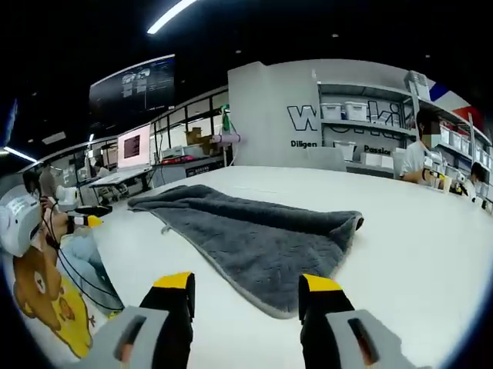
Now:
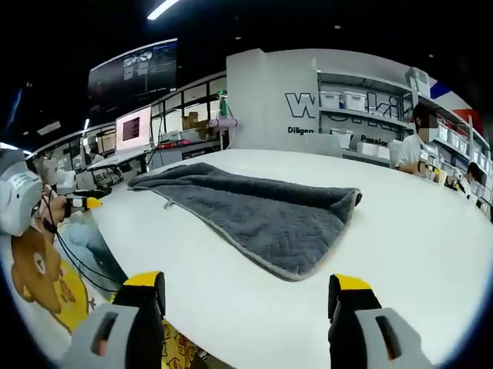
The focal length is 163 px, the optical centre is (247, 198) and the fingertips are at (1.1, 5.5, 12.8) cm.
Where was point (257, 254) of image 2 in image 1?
[247, 290]
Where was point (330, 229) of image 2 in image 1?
[327, 260]
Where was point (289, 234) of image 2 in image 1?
[282, 268]
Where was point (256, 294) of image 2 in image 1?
[244, 331]
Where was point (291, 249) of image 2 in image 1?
[283, 285]
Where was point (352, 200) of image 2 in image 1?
[352, 226]
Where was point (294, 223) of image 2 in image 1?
[289, 254]
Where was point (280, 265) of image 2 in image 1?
[270, 303]
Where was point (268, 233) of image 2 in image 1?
[261, 266]
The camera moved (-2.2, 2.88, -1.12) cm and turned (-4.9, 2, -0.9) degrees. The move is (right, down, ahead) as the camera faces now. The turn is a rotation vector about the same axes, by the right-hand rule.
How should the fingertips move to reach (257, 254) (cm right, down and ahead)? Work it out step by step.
Same point in image 1: (247, 290)
Lens distortion: too large to triangulate
Depth by eye: about 21.5 cm
Right of the camera: about 1.3 cm
Down from the camera: about 7.7 cm
From the fingertips = (right, down, depth) - fingertips = (1.3, 7.7, 21.5) - (1.1, 5.5, 12.8) = (0.2, 2.2, 8.7) cm
Is that point where the fingertips would close? no
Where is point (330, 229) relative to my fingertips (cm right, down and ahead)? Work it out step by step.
Same point in image 1: (327, 260)
Lens distortion: too large to triangulate
Depth by eye: about 25.2 cm
Right of the camera: about 14.3 cm
Down from the camera: about 5.4 cm
From the fingertips = (right, down, depth) - fingertips = (14.3, 5.4, 25.2) - (1.1, 5.5, 12.8) = (13.2, -0.1, 12.4) cm
Is that point where the fingertips would close? no
